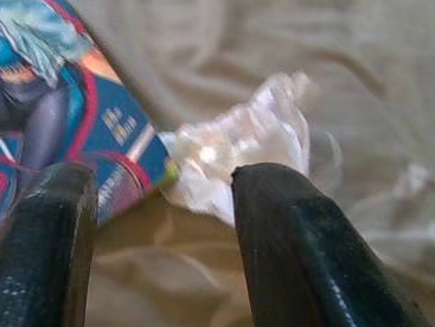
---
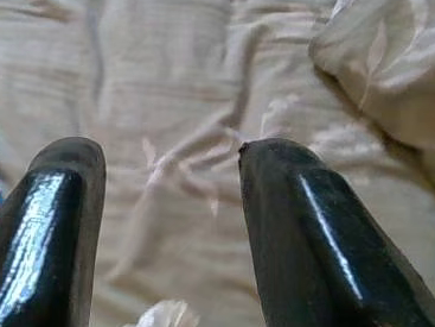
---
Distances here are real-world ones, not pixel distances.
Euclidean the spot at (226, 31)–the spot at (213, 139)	15.3 cm
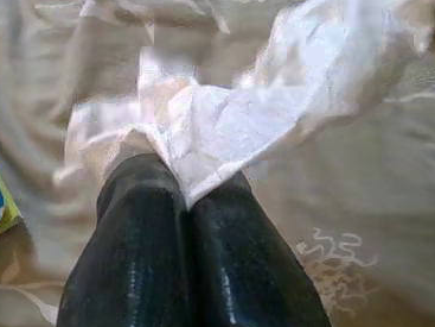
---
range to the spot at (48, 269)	26.9 cm
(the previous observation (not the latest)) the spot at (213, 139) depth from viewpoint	39.4 cm
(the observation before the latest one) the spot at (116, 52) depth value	44.5 cm
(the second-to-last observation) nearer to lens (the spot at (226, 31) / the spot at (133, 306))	the spot at (133, 306)
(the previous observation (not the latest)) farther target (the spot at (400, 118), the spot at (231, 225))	the spot at (400, 118)
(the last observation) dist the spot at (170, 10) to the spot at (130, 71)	5.9 cm
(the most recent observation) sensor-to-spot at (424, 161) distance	32.9 cm
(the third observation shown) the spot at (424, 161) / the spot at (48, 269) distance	24.8 cm
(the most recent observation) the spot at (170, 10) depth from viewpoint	34.2 cm
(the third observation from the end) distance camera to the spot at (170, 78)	27.7 cm
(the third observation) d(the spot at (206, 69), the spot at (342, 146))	10.4 cm
